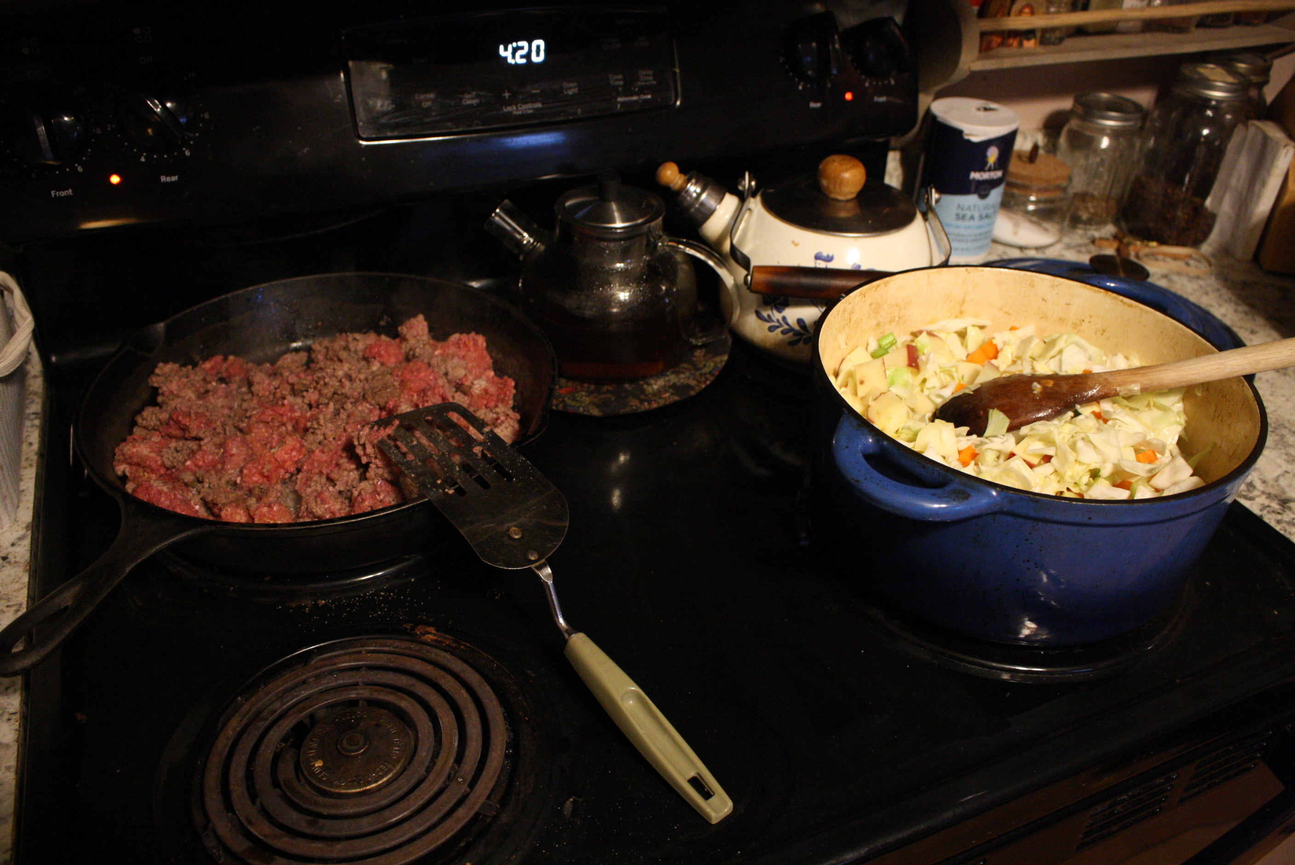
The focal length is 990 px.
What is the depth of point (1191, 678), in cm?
52.8
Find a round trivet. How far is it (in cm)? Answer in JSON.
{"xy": [645, 387], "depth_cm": 72.0}
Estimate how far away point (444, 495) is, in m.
0.551
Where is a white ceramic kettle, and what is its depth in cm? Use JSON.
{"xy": [805, 240], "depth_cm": 68.2}
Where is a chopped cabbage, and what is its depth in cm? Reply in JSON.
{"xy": [1028, 451], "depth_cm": 56.6}
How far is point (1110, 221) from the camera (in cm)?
94.6
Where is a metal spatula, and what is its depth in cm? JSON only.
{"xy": [529, 539], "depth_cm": 53.6}
